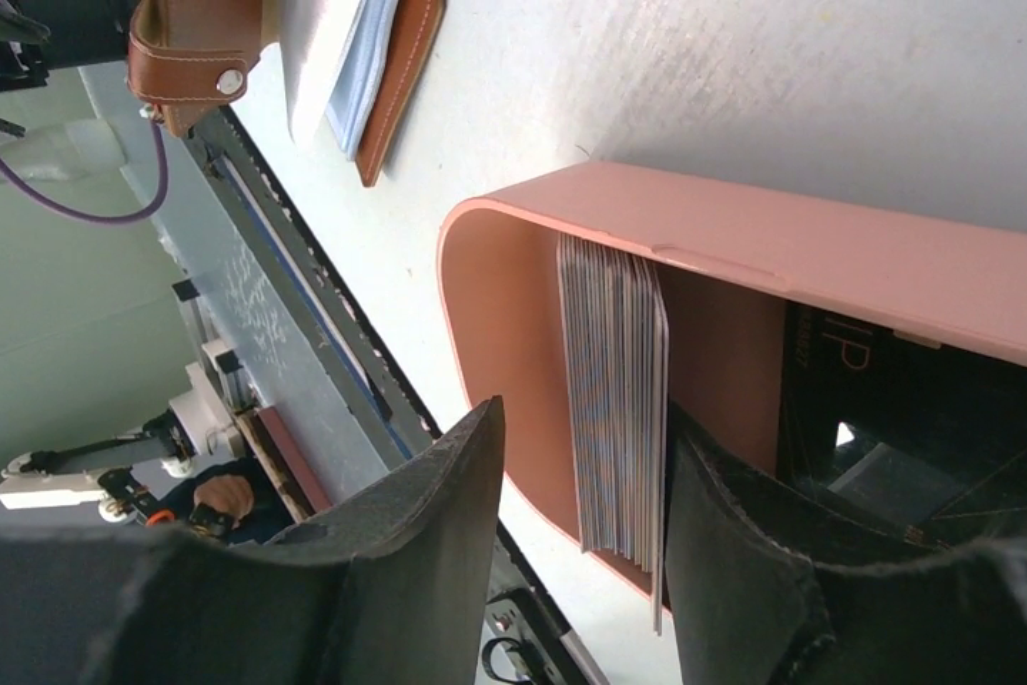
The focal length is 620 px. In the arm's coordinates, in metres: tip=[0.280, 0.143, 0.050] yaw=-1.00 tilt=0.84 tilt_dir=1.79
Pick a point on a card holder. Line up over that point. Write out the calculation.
Card holder: pixel (408, 70)
Spot straight below the gripper: (577, 412)
Gap right in the picture ≈ -0.122 m
Gap up in the picture ≈ 0.054 m
Picture right, in the arm's axes = (cos(yaw), sin(yaw)) = (cos(-1.00), sin(-1.00)) = (0.540, -0.841)
Picture up, in the arm's axes = (-sin(yaw), cos(yaw)) = (0.841, 0.540)
Move = gap right × picture right + gap up × picture up = -0.122 × (0.540, -0.841) + 0.054 × (0.841, 0.540) = (-0.020, 0.132) m
Goal = tip + move = (0.280, 0.143) + (-0.020, 0.132) = (0.260, 0.275) m
Length of the move = √((-0.020)² + 0.132²) = 0.134 m
Lined up before the move (within 0.02 m)? 0.134 ≥ 0.02, so no
